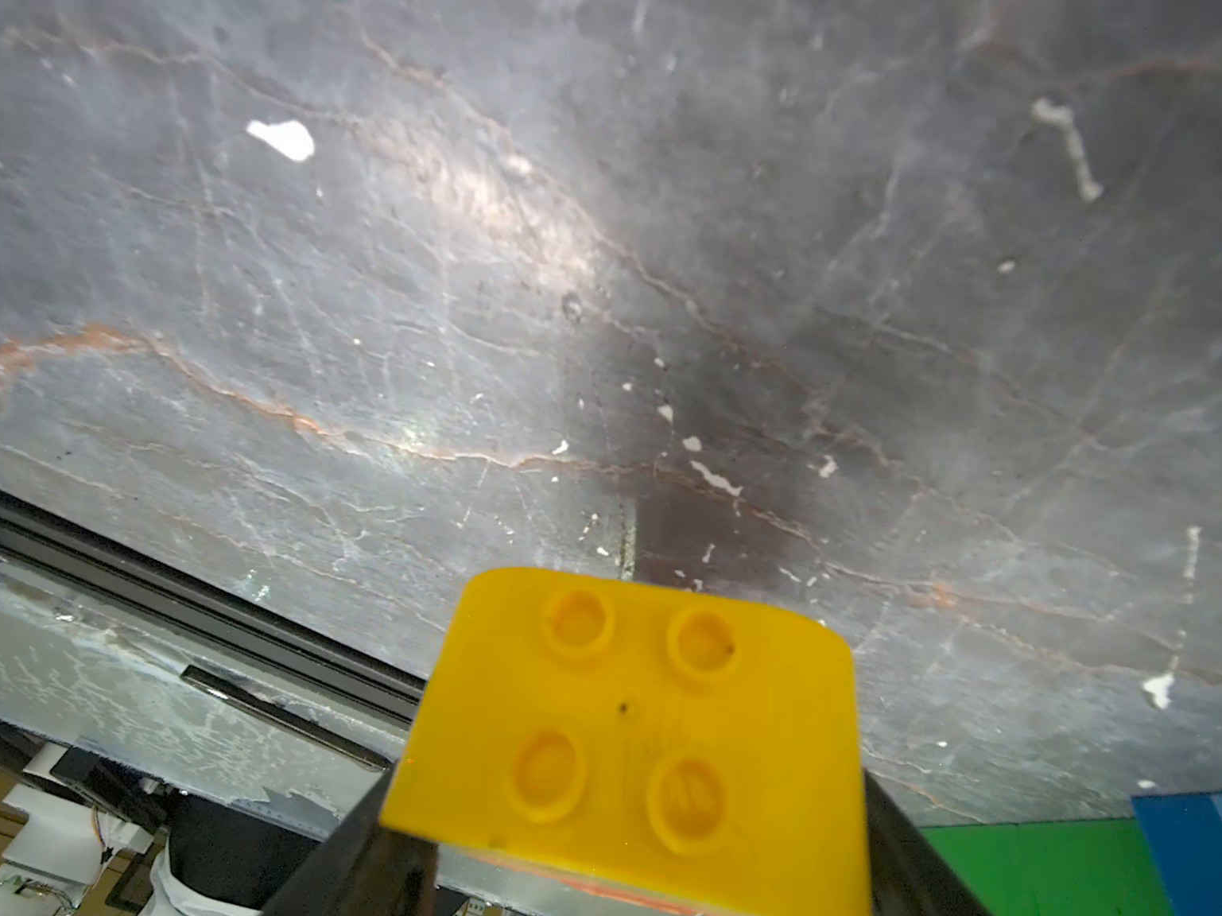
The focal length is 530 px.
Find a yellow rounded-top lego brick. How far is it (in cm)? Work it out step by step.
Position in the image: (632, 747)
Endpoints: (425, 693), (862, 787)
Size in the image = √((862 − 425)² + (787 − 693)²) = 447 px
Physical size ≈ 5.7 cm
Depth = focal length × physical size / size in the image = 530 × 5.7 / 447 = 6.8 cm
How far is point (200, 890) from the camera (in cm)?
72.2
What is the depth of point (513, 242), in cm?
9.2
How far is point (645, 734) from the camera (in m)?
0.07
